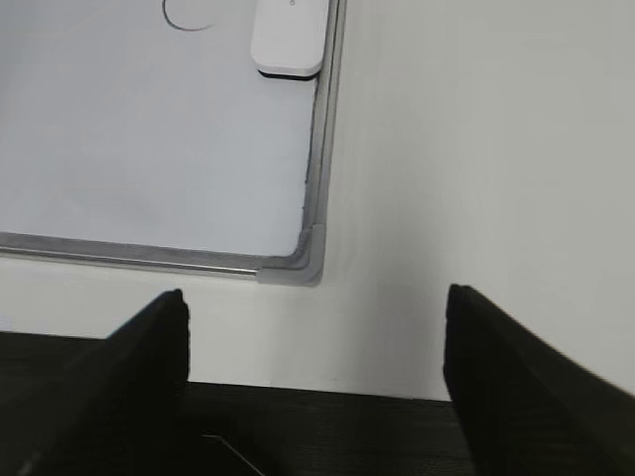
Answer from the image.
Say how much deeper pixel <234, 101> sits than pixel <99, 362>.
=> 0.332 m.
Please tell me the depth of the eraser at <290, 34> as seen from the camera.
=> 0.420 m.
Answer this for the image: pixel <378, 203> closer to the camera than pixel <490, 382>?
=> No.
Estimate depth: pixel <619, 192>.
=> 0.398 m.
